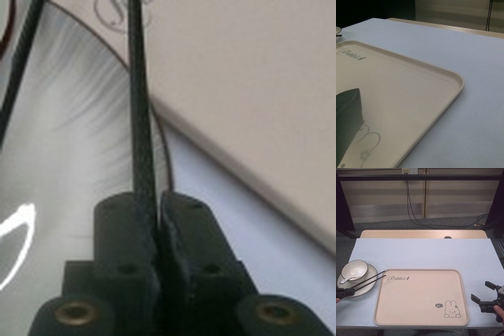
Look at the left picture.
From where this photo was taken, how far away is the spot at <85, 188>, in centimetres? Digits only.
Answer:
17.2
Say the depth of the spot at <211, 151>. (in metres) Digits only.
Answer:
0.208
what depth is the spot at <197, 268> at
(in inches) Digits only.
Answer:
3.1
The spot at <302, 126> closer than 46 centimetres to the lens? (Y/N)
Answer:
Y
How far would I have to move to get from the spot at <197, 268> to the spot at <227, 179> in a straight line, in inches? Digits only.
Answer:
5.3
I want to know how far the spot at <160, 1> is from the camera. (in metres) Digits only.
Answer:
0.265
